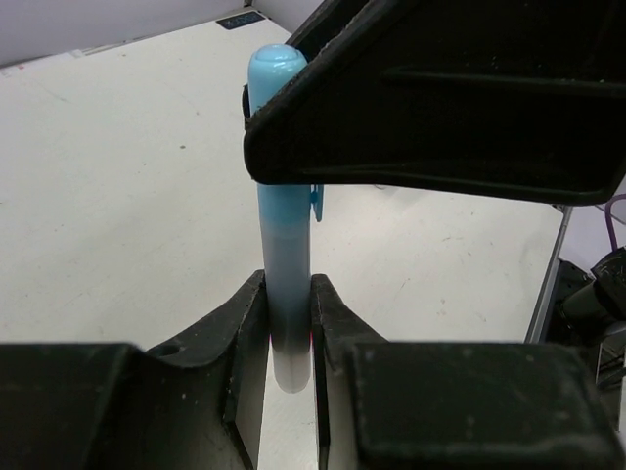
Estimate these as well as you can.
Which sits in front relative to the camera, pixel [335, 41] or the light-blue pen at [284, 244]?
Answer: pixel [335, 41]
Please estimate how far the light-blue pen at [284, 244] lies from pixel [448, 263].
Answer: 43.6 cm
Say the depth of pixel [30, 15].
Answer: 49.8 cm
depth of pixel [179, 284]
Answer: 38.2 cm
How far is pixel [30, 15] from pixel [335, 41]?
Answer: 61.3 cm
does pixel [475, 88] sit further than 3.8 cm away from the lens
Write 1 for yes and 0 for no.
Answer: 1
